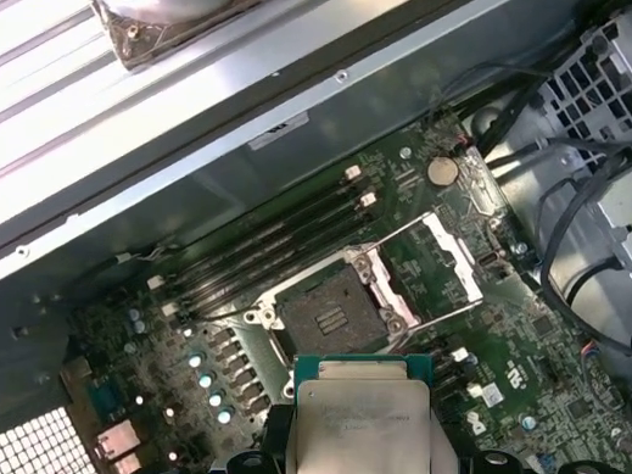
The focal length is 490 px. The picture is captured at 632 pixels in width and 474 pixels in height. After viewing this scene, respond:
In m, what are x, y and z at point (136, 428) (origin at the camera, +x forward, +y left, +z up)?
(0.301, 0.111, -0.119)

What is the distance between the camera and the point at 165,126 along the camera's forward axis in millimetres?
368

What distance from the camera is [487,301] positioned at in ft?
1.045

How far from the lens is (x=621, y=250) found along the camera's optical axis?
24.1 cm

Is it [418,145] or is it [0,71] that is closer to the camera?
[418,145]

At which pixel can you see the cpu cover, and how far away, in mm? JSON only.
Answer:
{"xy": [435, 262], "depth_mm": 322}

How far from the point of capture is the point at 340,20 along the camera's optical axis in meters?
0.365

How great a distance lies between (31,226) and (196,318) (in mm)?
156

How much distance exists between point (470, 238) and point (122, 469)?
0.869ft

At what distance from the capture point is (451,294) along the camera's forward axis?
320 millimetres

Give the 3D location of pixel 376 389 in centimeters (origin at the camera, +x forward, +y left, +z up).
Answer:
(15.5, -2.0, -4.9)

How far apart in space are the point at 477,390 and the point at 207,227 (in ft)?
0.669

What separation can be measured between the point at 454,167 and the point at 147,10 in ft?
0.801

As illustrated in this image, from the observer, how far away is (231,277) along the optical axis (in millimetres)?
327

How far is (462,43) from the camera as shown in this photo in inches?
8.58

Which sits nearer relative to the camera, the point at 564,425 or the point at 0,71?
the point at 564,425

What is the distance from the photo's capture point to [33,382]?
260 mm

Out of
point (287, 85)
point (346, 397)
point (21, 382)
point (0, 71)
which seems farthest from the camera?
point (0, 71)
